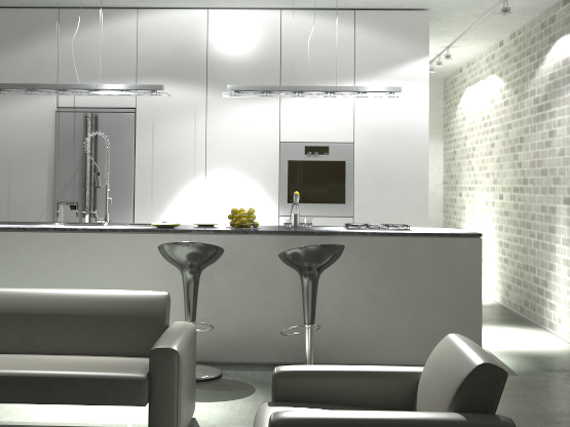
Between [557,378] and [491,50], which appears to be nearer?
[557,378]

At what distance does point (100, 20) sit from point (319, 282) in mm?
3601

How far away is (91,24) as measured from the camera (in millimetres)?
8556

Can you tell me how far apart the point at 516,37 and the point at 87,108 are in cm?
457

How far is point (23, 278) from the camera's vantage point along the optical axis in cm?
673

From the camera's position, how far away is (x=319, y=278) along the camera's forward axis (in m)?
6.72

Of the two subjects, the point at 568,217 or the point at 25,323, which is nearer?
the point at 25,323

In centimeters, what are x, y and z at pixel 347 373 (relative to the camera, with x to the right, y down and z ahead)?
(26, 67, 391)

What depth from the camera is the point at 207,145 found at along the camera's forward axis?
8.59 metres

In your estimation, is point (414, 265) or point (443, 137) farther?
point (443, 137)

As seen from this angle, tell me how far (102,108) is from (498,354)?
4269mm

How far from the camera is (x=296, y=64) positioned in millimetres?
8563

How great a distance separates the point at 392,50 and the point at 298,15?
0.95 m

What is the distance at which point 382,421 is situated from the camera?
10.2 ft

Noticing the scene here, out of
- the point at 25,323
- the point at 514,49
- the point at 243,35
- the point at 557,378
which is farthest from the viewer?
the point at 514,49

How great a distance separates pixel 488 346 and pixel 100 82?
4.26 metres

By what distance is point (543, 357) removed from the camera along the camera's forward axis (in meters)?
7.23

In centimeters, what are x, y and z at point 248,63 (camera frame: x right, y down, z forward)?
(-35, -143, 856)

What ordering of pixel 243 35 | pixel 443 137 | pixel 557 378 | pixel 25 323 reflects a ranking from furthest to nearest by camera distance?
pixel 443 137 > pixel 243 35 > pixel 557 378 > pixel 25 323

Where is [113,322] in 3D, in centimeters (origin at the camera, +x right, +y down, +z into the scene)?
(-94, 60, 501)

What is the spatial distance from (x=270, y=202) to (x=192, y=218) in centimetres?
75

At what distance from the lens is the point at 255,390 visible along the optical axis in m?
5.92

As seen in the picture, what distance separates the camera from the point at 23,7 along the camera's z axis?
8621 millimetres
